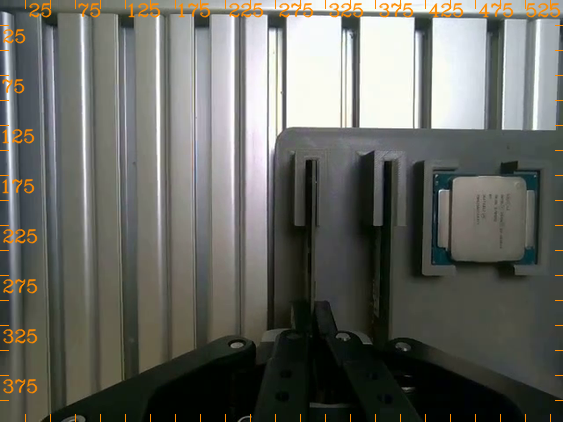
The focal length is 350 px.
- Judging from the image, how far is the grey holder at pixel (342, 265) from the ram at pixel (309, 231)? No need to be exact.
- around 3 centimeters
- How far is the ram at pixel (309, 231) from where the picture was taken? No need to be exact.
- around 17 centimeters
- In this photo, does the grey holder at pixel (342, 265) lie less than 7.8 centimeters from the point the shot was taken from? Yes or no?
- no
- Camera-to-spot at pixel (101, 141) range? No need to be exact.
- around 18 centimeters
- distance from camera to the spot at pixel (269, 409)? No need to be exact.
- around 7 centimeters
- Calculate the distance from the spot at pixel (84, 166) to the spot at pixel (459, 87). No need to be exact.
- around 21 centimeters
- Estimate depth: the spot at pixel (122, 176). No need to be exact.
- around 19 centimeters
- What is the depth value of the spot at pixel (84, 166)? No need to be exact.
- around 18 centimeters
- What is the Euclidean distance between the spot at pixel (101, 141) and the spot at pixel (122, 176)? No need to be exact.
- around 2 centimeters
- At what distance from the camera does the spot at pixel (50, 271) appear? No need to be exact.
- around 19 centimeters
